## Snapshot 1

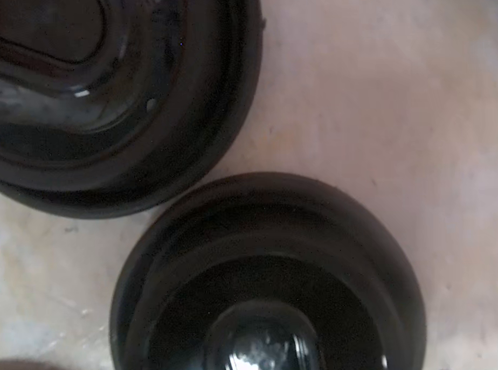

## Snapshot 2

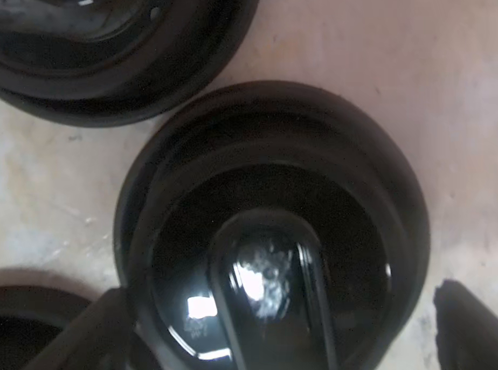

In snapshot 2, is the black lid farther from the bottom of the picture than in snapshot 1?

Yes

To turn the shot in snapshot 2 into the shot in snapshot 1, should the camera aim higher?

Yes

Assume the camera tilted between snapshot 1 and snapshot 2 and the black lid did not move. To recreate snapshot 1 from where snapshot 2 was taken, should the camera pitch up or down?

Up

